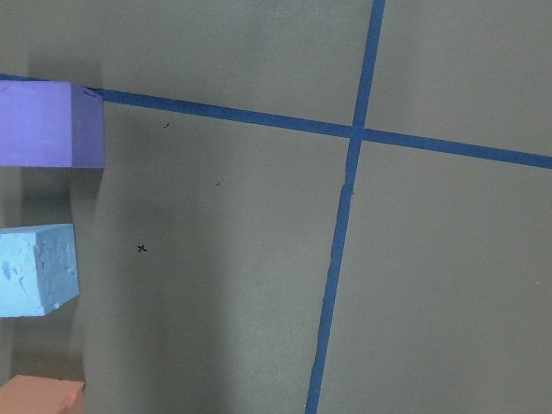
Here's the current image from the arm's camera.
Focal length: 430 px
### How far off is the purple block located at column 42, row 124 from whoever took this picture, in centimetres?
30.2 centimetres or so.

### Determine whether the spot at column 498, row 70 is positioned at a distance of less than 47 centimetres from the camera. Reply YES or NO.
YES.

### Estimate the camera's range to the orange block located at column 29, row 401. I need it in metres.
It's roughly 0.331 metres from the lens.

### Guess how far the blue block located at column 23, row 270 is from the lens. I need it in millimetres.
Close to 301 millimetres.

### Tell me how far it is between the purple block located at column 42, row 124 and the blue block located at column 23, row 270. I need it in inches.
~4.1 inches

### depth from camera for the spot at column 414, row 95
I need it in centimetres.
Its depth is about 36.5 centimetres.

